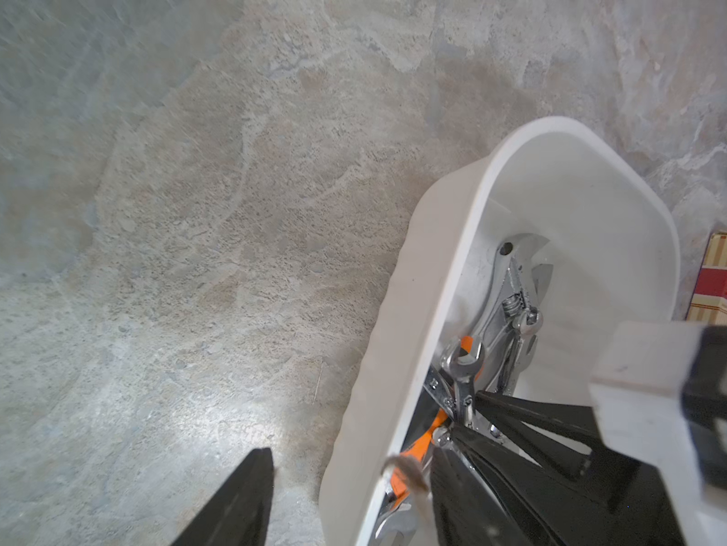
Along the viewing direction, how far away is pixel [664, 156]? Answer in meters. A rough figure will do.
That's 0.27 meters.

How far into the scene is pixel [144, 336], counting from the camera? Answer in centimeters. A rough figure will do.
I'd estimate 13 centimeters.

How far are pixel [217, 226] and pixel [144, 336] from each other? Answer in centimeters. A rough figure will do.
6 centimeters

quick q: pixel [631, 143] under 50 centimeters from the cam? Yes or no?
Yes.

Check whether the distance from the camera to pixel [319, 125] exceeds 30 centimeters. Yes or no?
No.

